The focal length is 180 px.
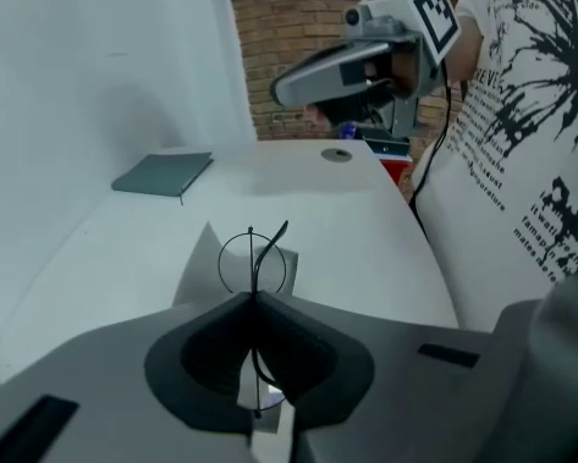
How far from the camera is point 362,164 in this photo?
1.259 feet

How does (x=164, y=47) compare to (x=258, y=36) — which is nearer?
(x=164, y=47)

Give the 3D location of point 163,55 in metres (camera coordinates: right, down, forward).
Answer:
(-0.413, -0.606, 0.365)

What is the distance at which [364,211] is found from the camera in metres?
0.280

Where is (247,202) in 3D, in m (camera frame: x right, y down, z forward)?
(-0.068, -0.048, 0.293)

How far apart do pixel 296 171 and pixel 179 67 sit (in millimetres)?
681

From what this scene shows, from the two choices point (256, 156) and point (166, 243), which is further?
point (256, 156)

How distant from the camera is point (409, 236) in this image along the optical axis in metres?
0.247

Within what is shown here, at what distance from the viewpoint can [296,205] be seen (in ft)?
0.944

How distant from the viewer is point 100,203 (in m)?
0.288

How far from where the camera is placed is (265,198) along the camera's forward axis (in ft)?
0.986

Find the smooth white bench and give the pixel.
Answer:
(352, 248)

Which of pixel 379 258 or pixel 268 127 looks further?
pixel 268 127

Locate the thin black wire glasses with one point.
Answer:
[254, 255]

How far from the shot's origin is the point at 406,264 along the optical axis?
218 millimetres

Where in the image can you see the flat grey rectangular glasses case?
(163, 174)

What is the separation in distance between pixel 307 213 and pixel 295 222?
2.8 centimetres

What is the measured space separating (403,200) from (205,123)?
86.3 centimetres

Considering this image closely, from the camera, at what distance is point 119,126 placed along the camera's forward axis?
0.974 feet

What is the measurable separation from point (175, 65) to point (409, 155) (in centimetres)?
143.2
